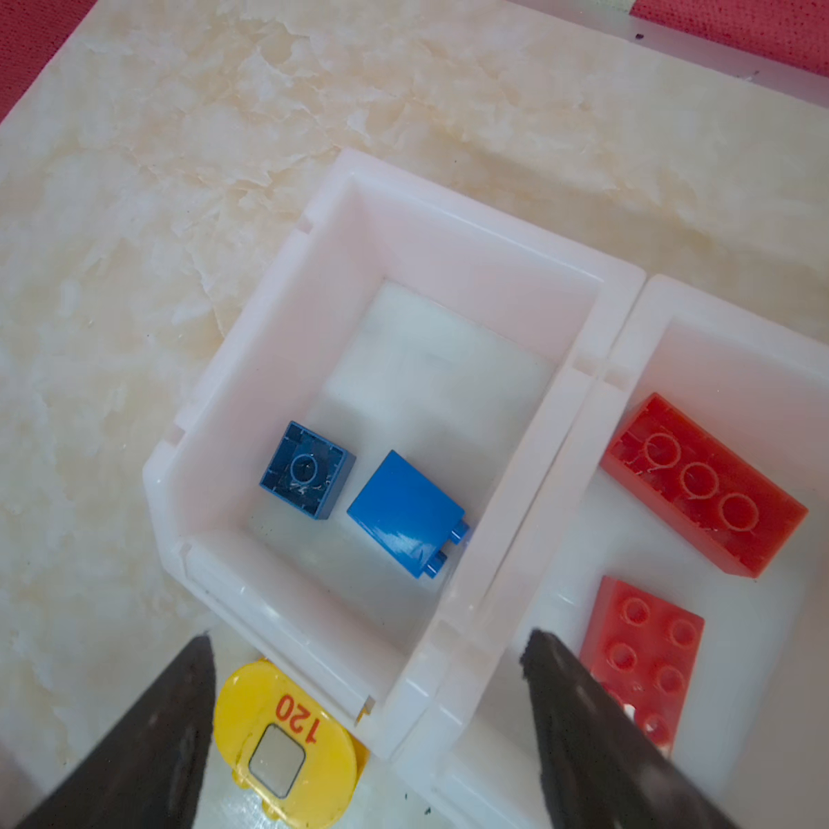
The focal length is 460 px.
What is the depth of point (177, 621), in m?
0.233
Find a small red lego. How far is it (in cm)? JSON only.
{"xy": [642, 640], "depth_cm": 17.5}
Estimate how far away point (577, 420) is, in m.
0.142
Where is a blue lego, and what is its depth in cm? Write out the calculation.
Position in the image: (402, 510)
Edge pixels: (367, 482), (442, 546)
Size in the image = sqrt((442 - 367)^2 + (546 - 482)^2) = 99 px
Physical size: about 3.8 cm
Distance from the camera = focal length * physical size / size in the image = 460 * 3.8 / 99 = 17.7 cm
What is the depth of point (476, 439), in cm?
22.4
